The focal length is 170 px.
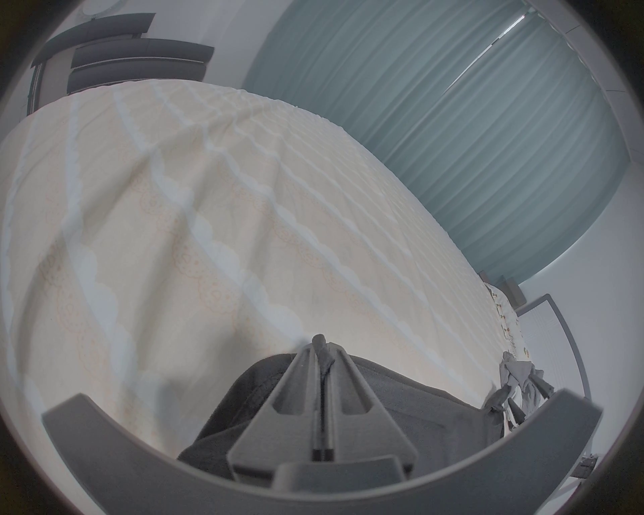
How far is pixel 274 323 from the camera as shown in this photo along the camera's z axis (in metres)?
0.10

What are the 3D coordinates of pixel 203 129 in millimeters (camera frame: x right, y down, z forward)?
(-147, -160, 160)

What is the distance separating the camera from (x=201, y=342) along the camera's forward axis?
2.80 inches

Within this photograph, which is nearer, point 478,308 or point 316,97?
point 478,308

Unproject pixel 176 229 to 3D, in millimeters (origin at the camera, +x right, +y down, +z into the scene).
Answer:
(-91, -18, 90)

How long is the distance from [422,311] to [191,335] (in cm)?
24.8

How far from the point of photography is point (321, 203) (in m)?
0.21

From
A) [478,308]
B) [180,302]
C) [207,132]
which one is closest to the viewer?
[180,302]

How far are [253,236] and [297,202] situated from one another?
0.08 m

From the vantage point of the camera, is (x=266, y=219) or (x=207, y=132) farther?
(x=207, y=132)

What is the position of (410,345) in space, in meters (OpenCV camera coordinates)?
(0.093, 0.091, 0.159)

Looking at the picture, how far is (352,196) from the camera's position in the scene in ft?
0.93

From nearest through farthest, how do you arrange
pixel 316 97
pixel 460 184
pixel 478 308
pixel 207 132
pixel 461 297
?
pixel 207 132
pixel 461 297
pixel 478 308
pixel 460 184
pixel 316 97

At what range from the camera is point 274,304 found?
0.350 feet

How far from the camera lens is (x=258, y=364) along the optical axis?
8.1 centimetres

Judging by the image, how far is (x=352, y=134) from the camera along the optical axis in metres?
1.16

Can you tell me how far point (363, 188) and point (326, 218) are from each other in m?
0.20

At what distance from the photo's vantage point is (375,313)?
6.16 inches

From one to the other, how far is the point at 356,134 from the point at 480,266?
59.57 inches

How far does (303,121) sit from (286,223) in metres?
0.51

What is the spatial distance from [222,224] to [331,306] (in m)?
0.10

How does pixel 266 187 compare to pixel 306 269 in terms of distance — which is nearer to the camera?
pixel 306 269

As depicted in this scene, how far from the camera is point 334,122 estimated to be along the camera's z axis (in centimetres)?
116.4
